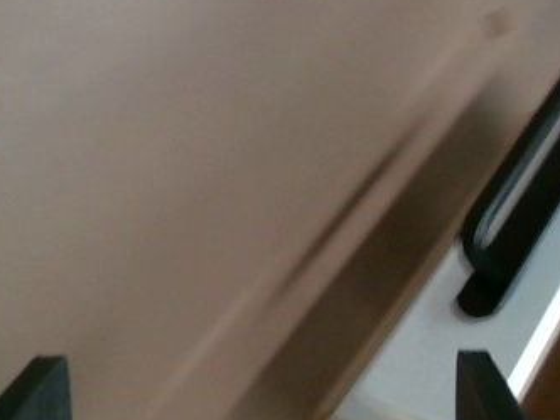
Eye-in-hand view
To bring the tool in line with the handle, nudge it right.
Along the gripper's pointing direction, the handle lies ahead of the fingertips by 198mm.
